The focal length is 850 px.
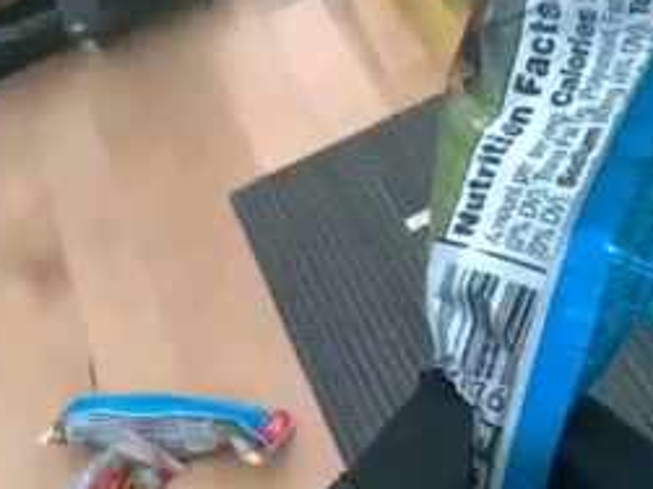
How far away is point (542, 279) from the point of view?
3.27 inches

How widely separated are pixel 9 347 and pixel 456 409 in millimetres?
519

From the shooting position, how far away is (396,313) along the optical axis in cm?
49.4

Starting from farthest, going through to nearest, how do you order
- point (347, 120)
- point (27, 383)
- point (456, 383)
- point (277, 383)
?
point (347, 120), point (27, 383), point (277, 383), point (456, 383)

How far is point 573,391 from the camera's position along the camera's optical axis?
82 mm

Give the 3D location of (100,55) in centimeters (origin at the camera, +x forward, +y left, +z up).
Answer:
(68.0, 17.3, 14.6)

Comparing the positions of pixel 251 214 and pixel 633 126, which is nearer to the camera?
pixel 633 126

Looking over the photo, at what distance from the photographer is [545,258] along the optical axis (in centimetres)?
8.3

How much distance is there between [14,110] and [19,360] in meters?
0.219

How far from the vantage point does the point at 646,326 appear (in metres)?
0.446

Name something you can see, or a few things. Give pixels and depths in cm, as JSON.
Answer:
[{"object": "bar", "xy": [646, 37], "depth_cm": 8.0}]

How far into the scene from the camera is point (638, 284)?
0.273 ft

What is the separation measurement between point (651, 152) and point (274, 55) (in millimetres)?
569

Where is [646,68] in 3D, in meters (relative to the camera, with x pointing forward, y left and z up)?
(0.080, -0.032, 0.017)

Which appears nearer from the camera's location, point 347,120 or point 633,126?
point 633,126

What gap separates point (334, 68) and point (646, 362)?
30.6cm

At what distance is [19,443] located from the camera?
518 millimetres

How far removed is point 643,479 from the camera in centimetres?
7.0
